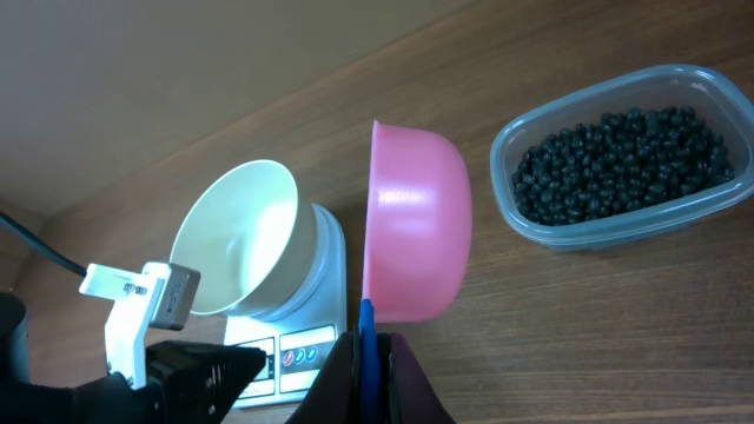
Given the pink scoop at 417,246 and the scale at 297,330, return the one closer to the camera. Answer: pink scoop
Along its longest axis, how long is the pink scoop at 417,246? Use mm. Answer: 56
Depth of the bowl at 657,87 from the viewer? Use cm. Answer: 28.0
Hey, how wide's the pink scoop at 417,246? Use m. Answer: 0.029
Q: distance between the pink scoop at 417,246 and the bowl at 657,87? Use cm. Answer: 28.6
